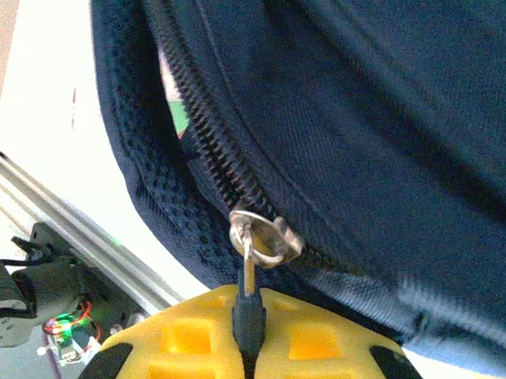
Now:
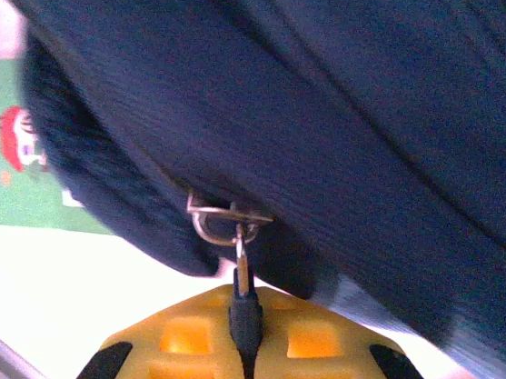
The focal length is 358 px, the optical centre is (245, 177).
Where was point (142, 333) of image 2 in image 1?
on the gripper
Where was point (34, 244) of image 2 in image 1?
hidden
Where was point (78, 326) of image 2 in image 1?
hidden
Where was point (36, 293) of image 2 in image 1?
hidden
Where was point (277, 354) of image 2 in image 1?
on the gripper
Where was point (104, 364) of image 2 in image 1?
on the gripper
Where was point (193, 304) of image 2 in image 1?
on the gripper
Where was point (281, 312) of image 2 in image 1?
on the gripper
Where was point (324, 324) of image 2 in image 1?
on the gripper
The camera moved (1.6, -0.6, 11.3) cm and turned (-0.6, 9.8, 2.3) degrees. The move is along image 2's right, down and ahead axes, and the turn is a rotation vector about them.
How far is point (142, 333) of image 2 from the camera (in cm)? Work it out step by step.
Same point in image 1: it moves with the camera, so can't triangulate
Depth ≈ 6.7 cm
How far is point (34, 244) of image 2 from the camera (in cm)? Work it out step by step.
Same point in image 1: hidden, so can't triangulate
Depth ≈ 21.0 cm
